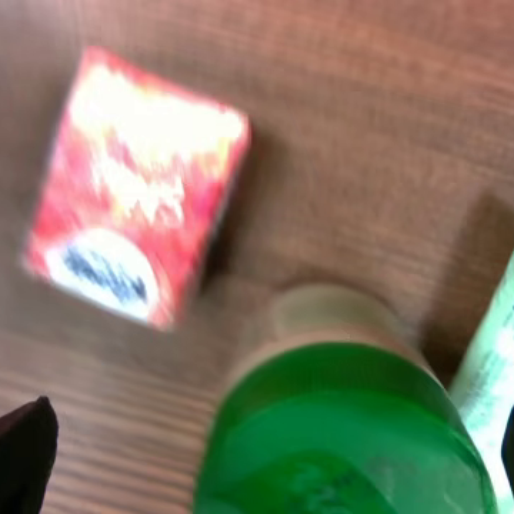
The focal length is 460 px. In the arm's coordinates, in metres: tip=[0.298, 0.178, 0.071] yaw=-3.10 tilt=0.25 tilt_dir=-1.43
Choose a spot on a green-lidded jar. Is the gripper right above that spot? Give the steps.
Green-lidded jar: pixel (339, 440)
Going straight down, the gripper lands at: (279, 422)
Gap right in the picture ≈ 0.012 m
Gap up in the picture ≈ -0.002 m
Picture right, in the arm's axes = (cos(yaw), sin(yaw)) = (cos(-3.10), sin(-3.10)) = (-0.999, -0.042)
Picture up, in the arm's axes = (-sin(yaw), cos(yaw)) = (0.042, -0.999)
Move = gap right × picture right + gap up × picture up = 0.012 × (-0.999, -0.042) + (-0.002) × (0.042, -0.999) = (-0.012, 0.001) m
Target = tip + move = (0.298, 0.178) + (-0.012, 0.001) = (0.286, 0.179) m
Length of the move = √((-0.012)² + 0.001²) = 0.012 m
Lined up (within 0.02 m)? 0.012 < 0.02, so yes
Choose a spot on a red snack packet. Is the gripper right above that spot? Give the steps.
Red snack packet: pixel (152, 142)
Going straight down, the gripper lands at: (279, 422)
Gap right in the picture ≈ -0.041 m
Gap up in the picture ≈ 0.060 m
Picture right, in the arm's axes = (cos(yaw), sin(yaw)) = (cos(-3.10), sin(-3.10)) = (-0.999, -0.042)
Picture up, in the arm's axes = (-sin(yaw), cos(yaw)) = (0.042, -0.999)
Move = gap right × picture right + gap up × picture up = -0.041 × (-0.999, -0.042) + 0.060 × (0.042, -0.999) = (0.043, -0.058) m
Target = tip + move = (0.298, 0.178) + (0.043, -0.058) = (0.341, 0.120) m
Length of the move = √(0.043² + (-0.058)²) = 0.072 m
Lined up (within 0.02 m)? 0.072 ≥ 0.02, so no
